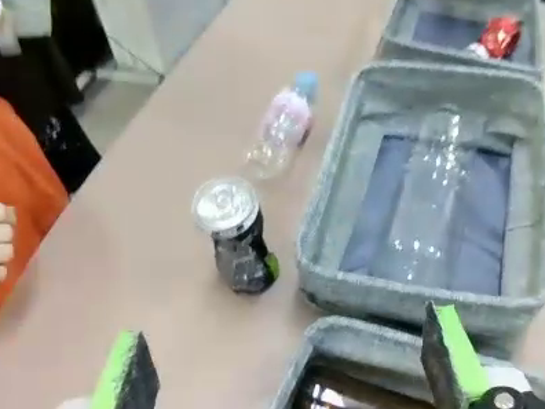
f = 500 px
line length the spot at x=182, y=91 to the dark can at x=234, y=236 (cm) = 38.3
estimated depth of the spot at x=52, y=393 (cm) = 44.1
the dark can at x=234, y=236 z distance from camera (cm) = 39.7
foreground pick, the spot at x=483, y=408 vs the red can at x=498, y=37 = spot at x=483, y=408
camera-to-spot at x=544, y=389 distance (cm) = 32.9
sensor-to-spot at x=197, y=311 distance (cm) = 48.9
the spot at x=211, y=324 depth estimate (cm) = 47.9
